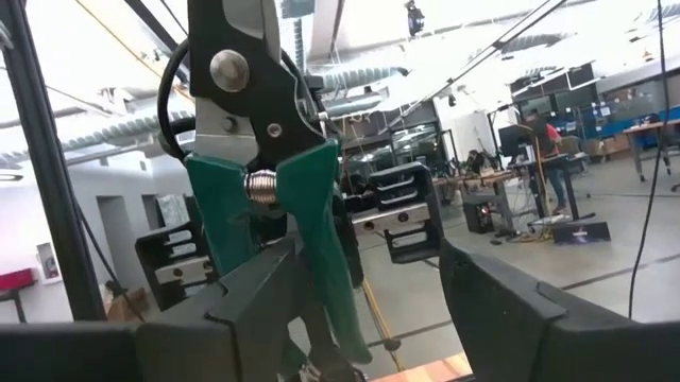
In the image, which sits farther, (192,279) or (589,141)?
(589,141)

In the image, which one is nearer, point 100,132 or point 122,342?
point 122,342

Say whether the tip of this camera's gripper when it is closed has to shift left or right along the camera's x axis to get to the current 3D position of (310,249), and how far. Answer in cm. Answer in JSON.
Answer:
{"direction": "left", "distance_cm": 2.0}

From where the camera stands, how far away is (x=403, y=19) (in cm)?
429.0

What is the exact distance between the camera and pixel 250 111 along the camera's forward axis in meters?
0.111

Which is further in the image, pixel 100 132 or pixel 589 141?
pixel 589 141

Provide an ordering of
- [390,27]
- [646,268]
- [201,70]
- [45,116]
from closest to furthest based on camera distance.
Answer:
[201,70]
[45,116]
[646,268]
[390,27]

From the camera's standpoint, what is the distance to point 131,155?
5.797 meters

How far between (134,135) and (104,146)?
1.595 feet

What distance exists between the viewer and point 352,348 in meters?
0.135

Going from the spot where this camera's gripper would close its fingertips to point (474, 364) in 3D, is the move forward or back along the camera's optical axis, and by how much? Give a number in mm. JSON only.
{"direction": "back", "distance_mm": 25}

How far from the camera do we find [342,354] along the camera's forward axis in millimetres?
137

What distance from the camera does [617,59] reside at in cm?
550.9

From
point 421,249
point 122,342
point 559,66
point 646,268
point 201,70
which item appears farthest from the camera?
point 559,66

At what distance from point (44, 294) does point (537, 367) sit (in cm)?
673.9

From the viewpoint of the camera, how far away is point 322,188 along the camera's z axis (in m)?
0.114

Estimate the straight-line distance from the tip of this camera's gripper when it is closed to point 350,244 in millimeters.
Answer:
80

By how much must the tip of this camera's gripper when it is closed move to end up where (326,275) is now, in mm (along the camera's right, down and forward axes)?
(-14, 11, 15)

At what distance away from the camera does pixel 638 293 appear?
8.341 ft

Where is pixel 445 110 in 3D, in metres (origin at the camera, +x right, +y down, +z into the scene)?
(1.879, -1.425, 5.932)

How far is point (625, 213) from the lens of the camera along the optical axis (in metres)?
4.374

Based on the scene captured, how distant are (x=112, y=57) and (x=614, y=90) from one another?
24.158ft

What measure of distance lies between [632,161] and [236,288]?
24.654 ft

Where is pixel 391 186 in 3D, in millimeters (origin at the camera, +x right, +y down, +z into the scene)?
(32, -4, 204)

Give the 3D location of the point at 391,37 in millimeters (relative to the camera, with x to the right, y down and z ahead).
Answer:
(732, -2093, 4604)

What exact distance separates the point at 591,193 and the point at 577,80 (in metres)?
1.914

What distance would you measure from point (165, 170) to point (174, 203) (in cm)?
74.9
